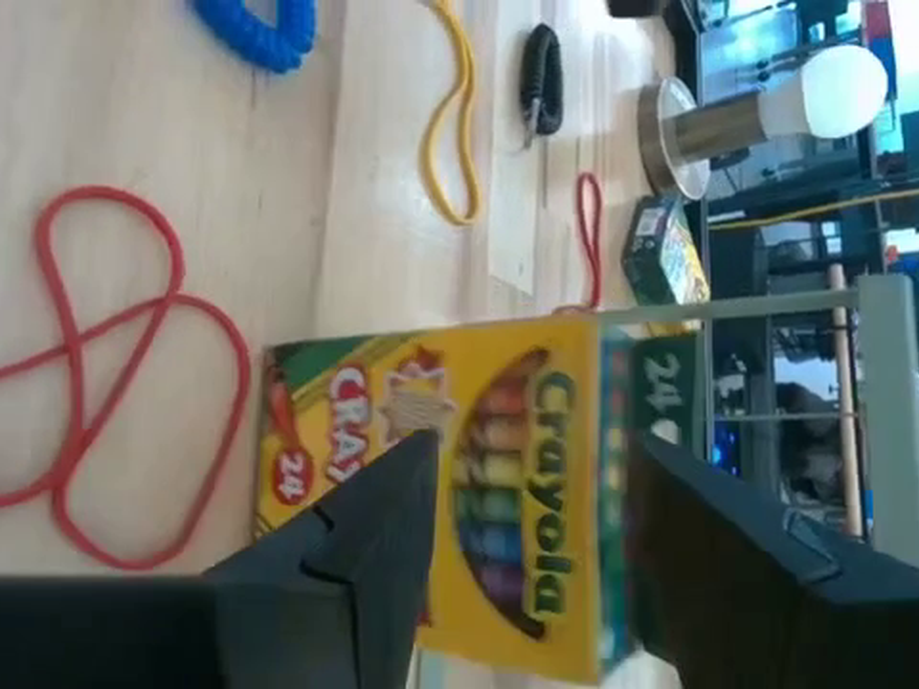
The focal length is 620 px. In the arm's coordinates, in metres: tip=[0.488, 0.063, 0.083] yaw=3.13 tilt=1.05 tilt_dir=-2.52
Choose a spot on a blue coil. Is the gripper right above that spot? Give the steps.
Blue coil: at (274, 46)
Where the gripper would land: (230, 455)
Gap right in the picture: about -0.002 m
Gap up in the picture: about 0.115 m
Picture right, in the arm's axes = (cos(yaw), sin(yaw)) = (cos(3.13), sin(3.13)) = (-1.000, 0.012)
Picture up, in the arm's axes = (-sin(yaw), cos(yaw)) = (-0.012, -1.000)
Move = gap right * picture right + gap up * picture up = -0.002 * (-1.000, 0.012) + 0.115 * (-0.012, -1.000) = (0.001, -0.115) m
Target = tip + move = (0.488, 0.063) + (0.001, -0.115) = (0.489, -0.052) m
Distance to move = sqrt(0.001^2 + (-0.115)^2) = 0.115 m
Lined up (within 0.02 m)? 0.115 >= 0.02, so no
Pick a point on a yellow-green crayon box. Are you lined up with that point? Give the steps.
Yellow-green crayon box: at (514, 383)
Where the gripper would land: (230, 455)
Gap right in the picture: about 0.015 m
Gap up in the picture: about 0.015 m
Picture right, in the arm's axes = (cos(yaw), sin(yaw)) = (cos(3.13), sin(3.13)) = (-1.000, 0.012)
Picture up, in the arm's axes = (-sin(yaw), cos(yaw)) = (-0.012, -1.000)
Move = gap right * picture right + gap up * picture up = 0.015 * (-1.000, 0.012) + 0.015 * (-0.012, -1.000) = (-0.015, -0.015) m
Target = tip + move = (0.488, 0.063) + (-0.015, -0.015) = (0.473, 0.048) m
Distance to move = sqrt((-0.015)^2 + (-0.015)^2) = 0.021 m
Lined up (within 0.02 m)? 0.021 >= 0.02, so no
